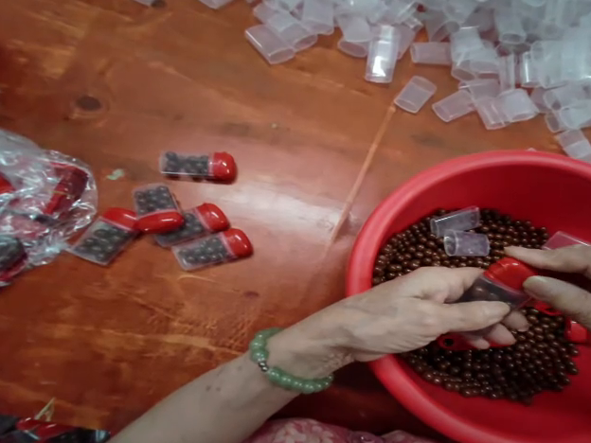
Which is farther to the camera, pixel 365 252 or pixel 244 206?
pixel 244 206

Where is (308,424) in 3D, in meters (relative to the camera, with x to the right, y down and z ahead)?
(0.009, 0.232, 0.234)

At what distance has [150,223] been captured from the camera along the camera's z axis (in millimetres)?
324

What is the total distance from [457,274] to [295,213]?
0.721 feet

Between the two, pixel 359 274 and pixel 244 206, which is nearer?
pixel 359 274

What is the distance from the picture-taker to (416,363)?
244mm

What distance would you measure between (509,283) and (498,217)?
0.220 m

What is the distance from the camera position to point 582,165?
24.4 cm

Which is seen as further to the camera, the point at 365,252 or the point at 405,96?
the point at 405,96

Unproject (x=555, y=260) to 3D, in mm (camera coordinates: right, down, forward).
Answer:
(134, 25, 134)

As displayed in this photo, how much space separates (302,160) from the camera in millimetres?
379

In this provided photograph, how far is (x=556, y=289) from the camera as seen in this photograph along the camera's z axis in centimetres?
13.6

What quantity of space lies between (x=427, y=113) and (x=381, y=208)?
26.4 cm

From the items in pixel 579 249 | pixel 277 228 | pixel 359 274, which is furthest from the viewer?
pixel 277 228

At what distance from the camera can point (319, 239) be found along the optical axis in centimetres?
34.1

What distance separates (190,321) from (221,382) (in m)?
0.137

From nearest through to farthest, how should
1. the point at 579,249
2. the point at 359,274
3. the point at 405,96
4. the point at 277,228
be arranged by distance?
the point at 579,249, the point at 359,274, the point at 277,228, the point at 405,96

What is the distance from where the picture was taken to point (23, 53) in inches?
16.32

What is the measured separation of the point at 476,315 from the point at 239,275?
24.2cm

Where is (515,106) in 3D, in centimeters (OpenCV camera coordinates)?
(29.2, -20.3, 39.4)

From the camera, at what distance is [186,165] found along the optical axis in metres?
0.365

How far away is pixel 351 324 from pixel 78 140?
1.261ft

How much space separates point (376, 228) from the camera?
229mm
